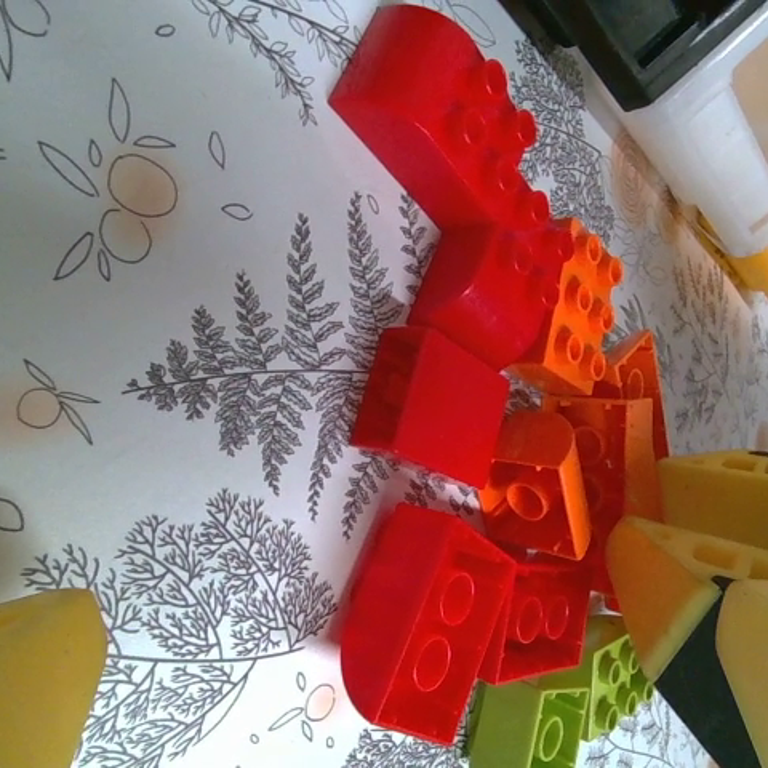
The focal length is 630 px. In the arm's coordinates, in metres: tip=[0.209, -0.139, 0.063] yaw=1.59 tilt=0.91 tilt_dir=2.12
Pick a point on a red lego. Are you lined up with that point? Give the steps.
Red lego: pixel (434, 583)
Going straight down, the gripper lands at: (225, 546)
Error right in the picture ~ 0.042 m
Error up in the picture ~ -0.015 m
Picture right, in the arm's axes = (cos(yaw), sin(yaw)) = (cos(1.59), sin(1.59)) = (-0.019, 1.000)
Picture up, in the arm's axes = (-sin(yaw), cos(yaw)) = (-1.000, -0.019)
Move = error right * picture right + error up * picture up = 0.042 * (-0.019, 1.000) + (-0.015) * (-1.000, -0.019) = (0.014, 0.042) m
New position = tip + move = (0.209, -0.139) + (0.014, 0.042) = (0.223, -0.097) m
Length of the move = sqrt(0.014**2 + 0.042**2) = 0.044 m
Lined up (within 0.02 m)? 0.044 >= 0.02, so no
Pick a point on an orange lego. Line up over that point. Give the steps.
Orange lego: pixel (533, 495)
Going straight down, the gripper lands at: (225, 546)
Error right in the picture ~ 0.090 m
Error up in the picture ~ -0.003 m
Picture right, in the arm's axes = (cos(yaw), sin(yaw)) = (cos(1.59), sin(1.59)) = (-0.019, 1.000)
Picture up, in the arm's axes = (-sin(yaw), cos(yaw)) = (-1.000, -0.019)
Move = error right * picture right + error up * picture up = 0.090 * (-0.019, 1.000) + (-0.003) * (-1.000, -0.019) = (0.001, 0.090) m
New position = tip + move = (0.209, -0.139) + (0.001, 0.090) = (0.210, -0.049) m
Length of the move = sqrt(0.001**2 + 0.090**2) = 0.090 m
Already lined up (within 0.02 m)? 0.090 >= 0.02, so no
